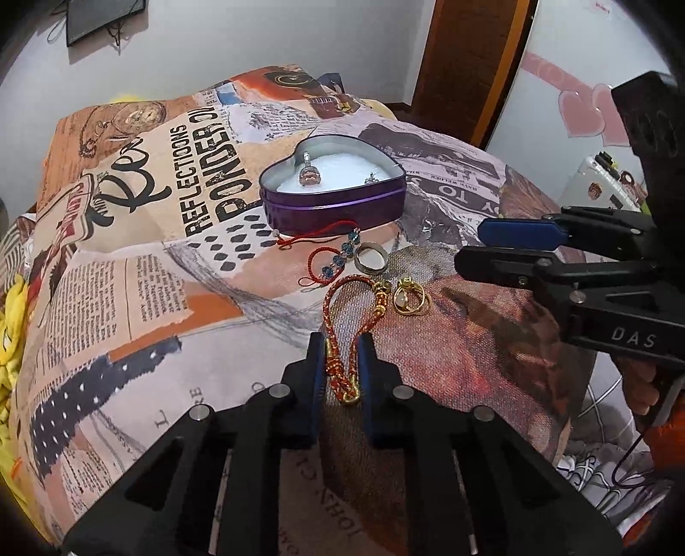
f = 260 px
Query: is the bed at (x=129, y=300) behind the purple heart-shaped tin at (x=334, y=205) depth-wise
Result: no
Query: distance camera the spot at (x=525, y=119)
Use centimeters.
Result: 78.2 cm from the camera.
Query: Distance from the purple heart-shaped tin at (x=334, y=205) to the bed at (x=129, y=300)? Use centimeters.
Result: The distance is about 13.4 cm.
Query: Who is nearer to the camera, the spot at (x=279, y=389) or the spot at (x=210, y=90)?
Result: Going with the spot at (x=279, y=389).
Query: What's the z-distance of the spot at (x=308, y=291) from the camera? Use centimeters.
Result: The depth is 15.0 cm.
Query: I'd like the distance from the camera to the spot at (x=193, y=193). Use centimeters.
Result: It's about 20.9 cm away.
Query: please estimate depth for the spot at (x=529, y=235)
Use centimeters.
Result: It's 12.7 cm away.
